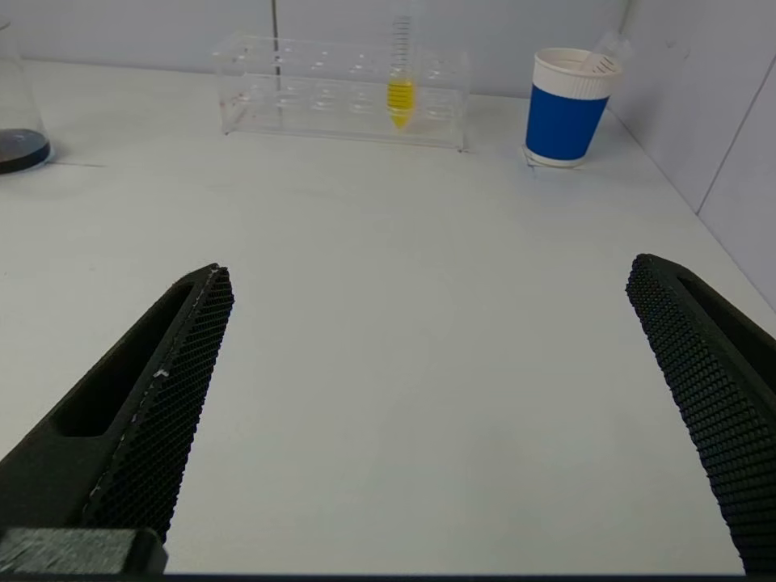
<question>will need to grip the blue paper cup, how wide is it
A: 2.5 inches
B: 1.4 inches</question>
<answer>A</answer>
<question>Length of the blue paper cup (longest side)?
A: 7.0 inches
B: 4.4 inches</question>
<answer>B</answer>
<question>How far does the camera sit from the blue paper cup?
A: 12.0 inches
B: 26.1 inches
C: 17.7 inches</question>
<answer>C</answer>
